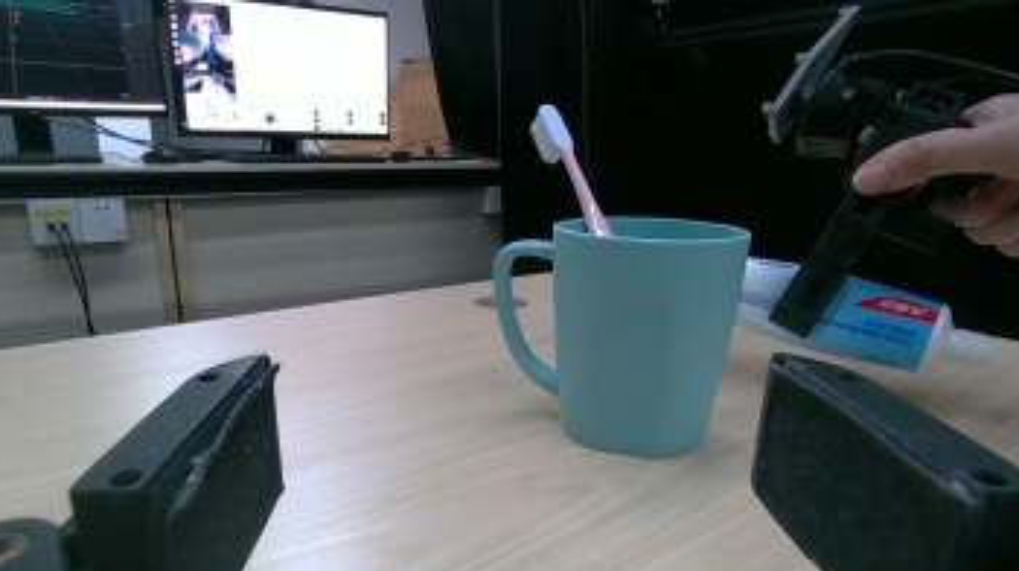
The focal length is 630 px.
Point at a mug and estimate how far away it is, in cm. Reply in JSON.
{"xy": [636, 333], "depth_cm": 26.8}
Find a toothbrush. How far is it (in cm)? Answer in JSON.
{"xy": [563, 152], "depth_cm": 33.1}
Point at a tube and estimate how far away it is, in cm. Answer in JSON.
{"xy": [874, 324], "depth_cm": 32.9}
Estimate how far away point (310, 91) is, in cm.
173.2
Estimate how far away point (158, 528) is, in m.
0.063
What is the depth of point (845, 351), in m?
0.344
